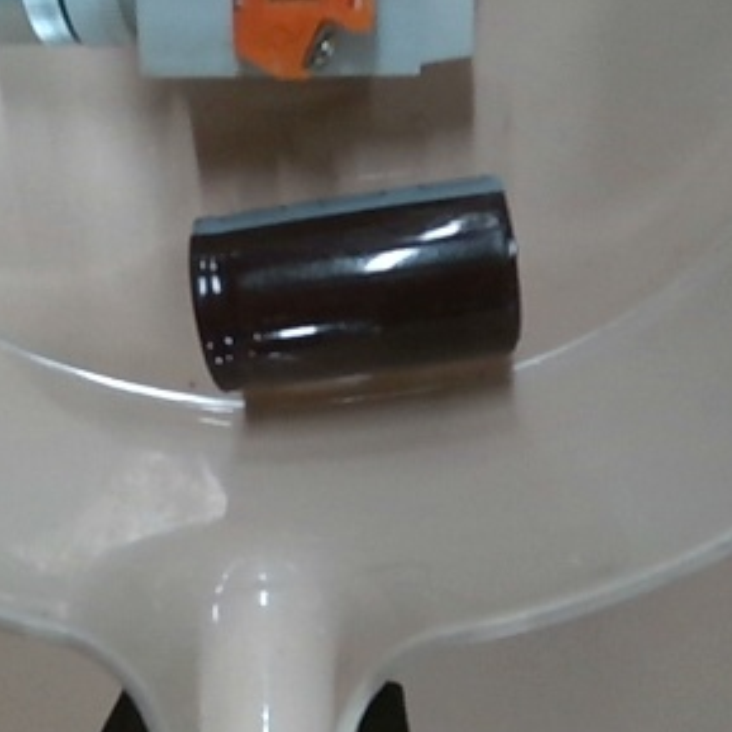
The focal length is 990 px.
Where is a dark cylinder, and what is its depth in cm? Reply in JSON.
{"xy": [350, 287], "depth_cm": 16.9}
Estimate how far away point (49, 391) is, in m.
0.177
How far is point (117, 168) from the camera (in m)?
0.174
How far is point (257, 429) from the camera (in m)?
0.176
